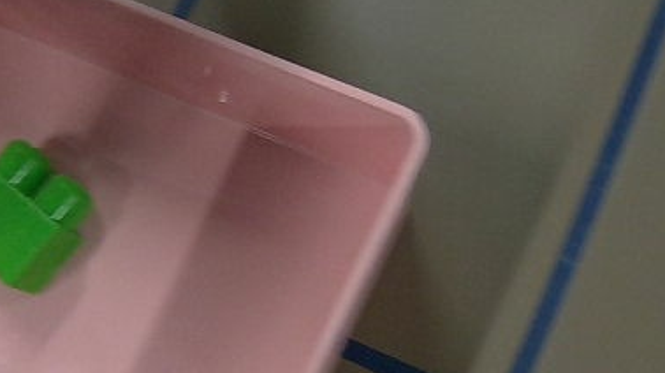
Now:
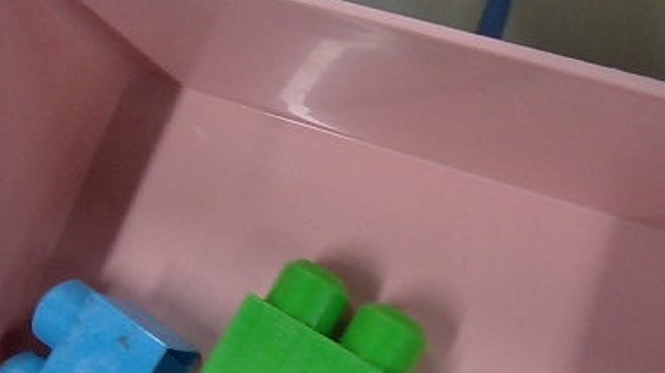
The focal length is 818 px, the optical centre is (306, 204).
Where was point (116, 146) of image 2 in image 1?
out of view
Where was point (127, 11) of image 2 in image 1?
out of view
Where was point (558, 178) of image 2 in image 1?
[195, 96]
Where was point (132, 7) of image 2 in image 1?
out of view
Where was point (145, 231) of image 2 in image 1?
out of view
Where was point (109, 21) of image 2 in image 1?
out of view
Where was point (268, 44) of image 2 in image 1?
out of view
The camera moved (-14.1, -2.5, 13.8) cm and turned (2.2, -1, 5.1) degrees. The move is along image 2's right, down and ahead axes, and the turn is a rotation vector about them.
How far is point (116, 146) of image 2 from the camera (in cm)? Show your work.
Match in image 1: out of view, so can't triangulate
Estimated depth ≈ 34.9 cm
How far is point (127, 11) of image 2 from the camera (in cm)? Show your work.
Match in image 1: out of view, so can't triangulate
Estimated depth ≈ 29.1 cm
